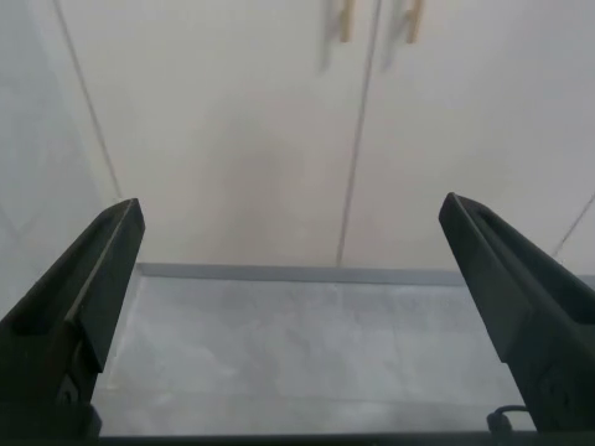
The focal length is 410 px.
I want to know how far the floor seen at (x=290, y=335) is from the camera. Give it in cm.
78.4 centimeters
Which of the two, the double cabinet doors seen at (x=239, y=124) or point (x=159, y=317), is further from the camera?
point (x=159, y=317)
Using depth, how far is the double cabinet doors seen at (x=239, y=124) from point (x=35, y=27)? Give it in cm.
27.7 centimeters
Which lies at the greater depth: point (x=237, y=69) or point (x=117, y=164)?
point (x=117, y=164)
What's the camera depth reading for point (x=467, y=126)? Give it in cm.
57.5 centimeters
Estimate the camera's range to point (x=405, y=48). Give it in cm.
50.1 centimeters
i need the depth for point (x=35, y=27)
Give it in cm.
47.2 centimeters
